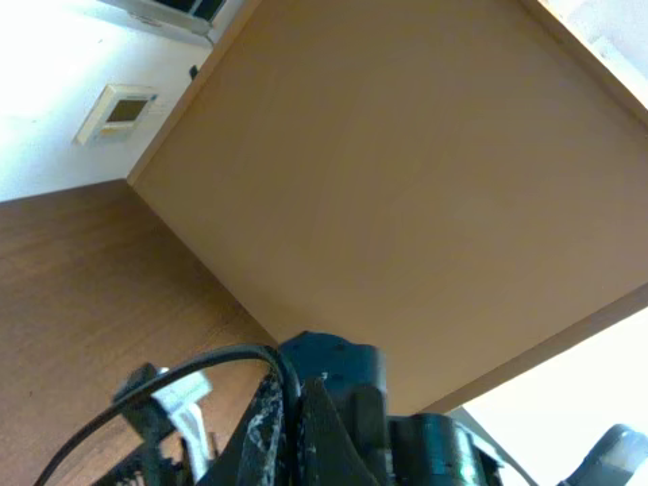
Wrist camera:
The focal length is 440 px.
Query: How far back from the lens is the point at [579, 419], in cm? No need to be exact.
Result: 256 cm.
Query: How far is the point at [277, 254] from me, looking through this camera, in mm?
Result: 935 mm.
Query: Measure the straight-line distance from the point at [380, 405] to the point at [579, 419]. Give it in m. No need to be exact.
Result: 2.87 m.
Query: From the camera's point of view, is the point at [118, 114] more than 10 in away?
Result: Yes.
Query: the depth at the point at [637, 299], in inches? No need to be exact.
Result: 30 in.
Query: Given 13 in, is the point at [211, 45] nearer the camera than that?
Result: No.
